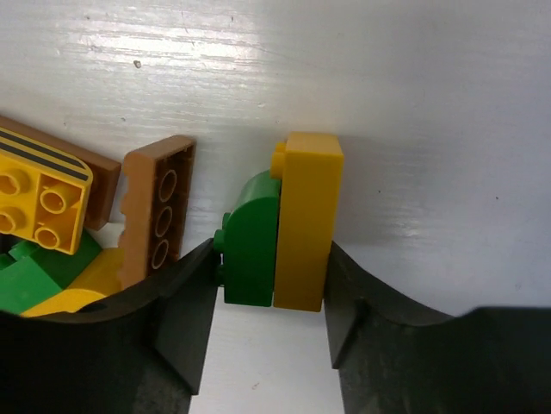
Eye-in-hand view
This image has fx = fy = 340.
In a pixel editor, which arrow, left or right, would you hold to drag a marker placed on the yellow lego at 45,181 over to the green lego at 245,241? Right.
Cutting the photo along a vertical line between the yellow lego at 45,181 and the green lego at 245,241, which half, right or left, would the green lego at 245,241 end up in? Right.
